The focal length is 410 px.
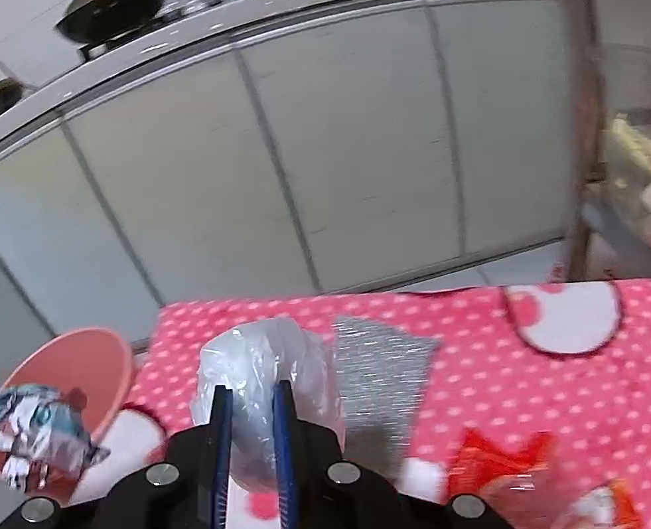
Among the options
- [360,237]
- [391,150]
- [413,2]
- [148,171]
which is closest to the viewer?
[413,2]

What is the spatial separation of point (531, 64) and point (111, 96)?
918 millimetres

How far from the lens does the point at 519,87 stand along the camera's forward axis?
0.81 metres

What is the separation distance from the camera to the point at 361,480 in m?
0.08

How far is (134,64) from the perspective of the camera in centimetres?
65.6

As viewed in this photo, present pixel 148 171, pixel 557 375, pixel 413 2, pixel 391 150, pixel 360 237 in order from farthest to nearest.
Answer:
pixel 360 237 → pixel 391 150 → pixel 148 171 → pixel 413 2 → pixel 557 375

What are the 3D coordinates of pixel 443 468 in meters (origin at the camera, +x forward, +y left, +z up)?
(0.239, -0.083, -0.131)

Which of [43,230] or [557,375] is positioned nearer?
[557,375]

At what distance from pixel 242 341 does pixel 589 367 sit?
0.28 metres

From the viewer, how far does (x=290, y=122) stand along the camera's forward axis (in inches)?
31.17

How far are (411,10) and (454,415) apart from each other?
0.74 m

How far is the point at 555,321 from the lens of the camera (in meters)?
0.30

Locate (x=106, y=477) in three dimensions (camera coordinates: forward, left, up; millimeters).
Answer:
(266, 173, -176)

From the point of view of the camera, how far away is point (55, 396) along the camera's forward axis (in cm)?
16.3

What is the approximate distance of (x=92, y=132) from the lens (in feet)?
2.36

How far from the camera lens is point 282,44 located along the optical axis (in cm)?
70.0

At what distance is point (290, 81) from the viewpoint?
74.4 centimetres

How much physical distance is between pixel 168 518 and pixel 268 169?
2.695ft

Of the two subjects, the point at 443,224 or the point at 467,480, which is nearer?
the point at 467,480

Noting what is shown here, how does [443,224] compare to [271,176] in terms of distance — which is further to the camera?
[443,224]

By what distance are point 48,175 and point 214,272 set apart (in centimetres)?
46.4

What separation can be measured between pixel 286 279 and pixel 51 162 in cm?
62.7

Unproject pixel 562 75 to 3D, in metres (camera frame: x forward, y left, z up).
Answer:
(0.795, -0.595, 0.454)
